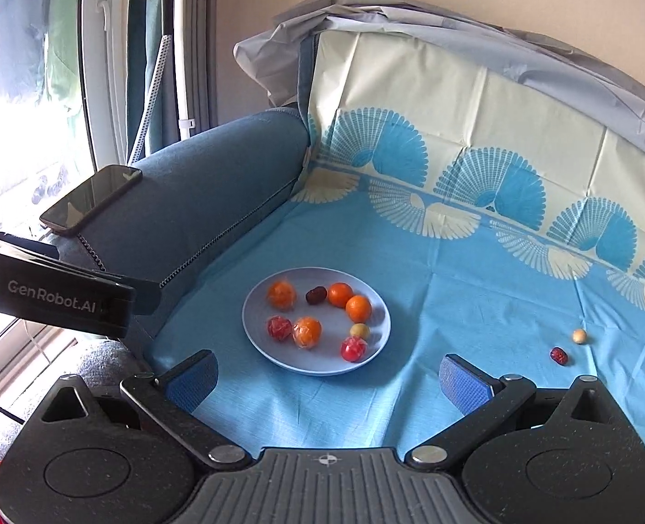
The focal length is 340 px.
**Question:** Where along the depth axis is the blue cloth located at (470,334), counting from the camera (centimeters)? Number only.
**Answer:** 46.1

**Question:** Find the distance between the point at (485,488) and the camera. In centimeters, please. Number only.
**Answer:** 4.3

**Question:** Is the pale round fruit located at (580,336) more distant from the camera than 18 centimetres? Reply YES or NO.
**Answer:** YES.

